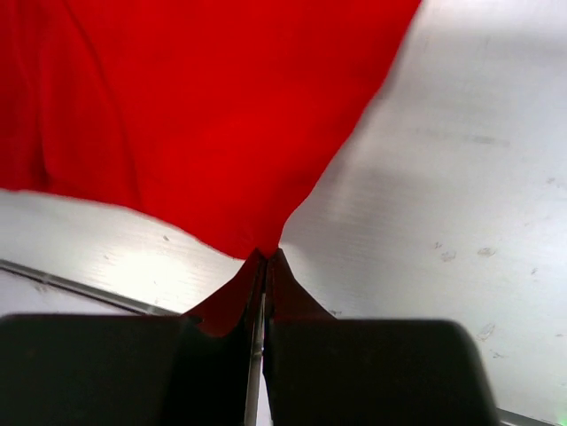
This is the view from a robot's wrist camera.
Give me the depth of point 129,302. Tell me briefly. 25.9 cm.
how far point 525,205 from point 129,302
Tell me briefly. Estimated: 25.4 cm.
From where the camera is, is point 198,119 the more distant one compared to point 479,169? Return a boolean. true
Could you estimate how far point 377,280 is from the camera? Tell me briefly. 17.9 cm or so.
